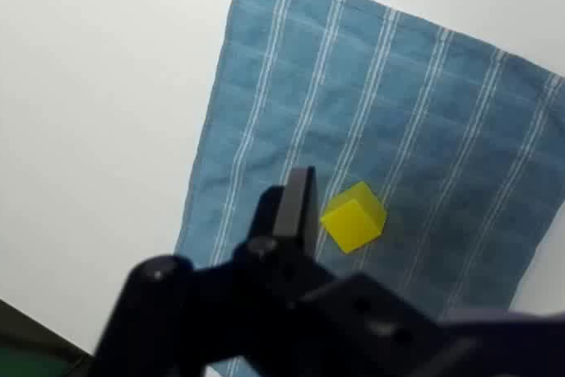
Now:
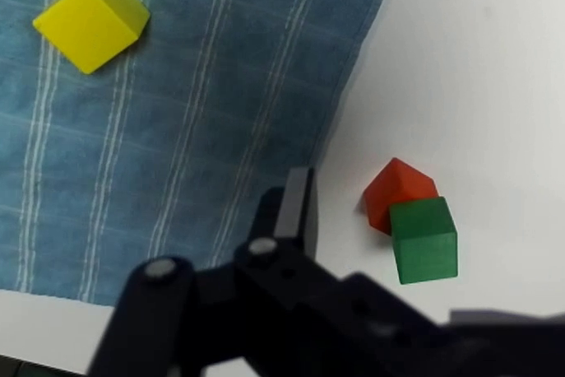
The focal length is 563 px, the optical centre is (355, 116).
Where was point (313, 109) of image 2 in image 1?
[496, 290]
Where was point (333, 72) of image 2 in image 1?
[513, 265]
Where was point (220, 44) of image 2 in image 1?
[432, 237]
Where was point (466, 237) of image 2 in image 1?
out of view
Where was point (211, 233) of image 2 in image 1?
hidden
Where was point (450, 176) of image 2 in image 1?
out of view
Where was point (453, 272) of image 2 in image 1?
out of view
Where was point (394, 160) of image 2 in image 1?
hidden
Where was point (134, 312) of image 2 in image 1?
on the gripper
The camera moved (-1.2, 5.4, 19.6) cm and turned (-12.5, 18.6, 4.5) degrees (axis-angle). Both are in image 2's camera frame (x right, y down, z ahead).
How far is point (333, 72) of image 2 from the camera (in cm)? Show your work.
In image 1: (513, 265)
Lens distortion: small
With the camera's turn undone = (513, 265) rotated by (12.5, -18.6, -4.5) degrees = (330, 130)
Shift in y = 130 - 72 = 58 px
Pixels from centre = 130 - 116 = 14 px
Depth = (focal length * move down - pixels from centre * move ahead) / shift = (563 * 5.4 - 14 * 19.6) / 58 = (3040.2 - 274.4) / 58 = 2765.8 / 58 = 47.7 cm
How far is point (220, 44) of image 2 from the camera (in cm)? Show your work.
In image 1: (432, 237)
Lens distortion: small
With the camera's turn undone = (432, 237) rotated by (12.5, -18.6, -4.5) degrees = (252, 113)
Shift in y = 113 - 44 = 69 px
Pixels from centre = 113 - 116 = -3 px
Depth = (focal length * move down - pixels from centre * move ahead) / shift = (563 * 5.4 - (-3) * 19.6) / 69 = (3040.2 - (-58.8)) / 69 = 3099 / 69 = 44.9 cm
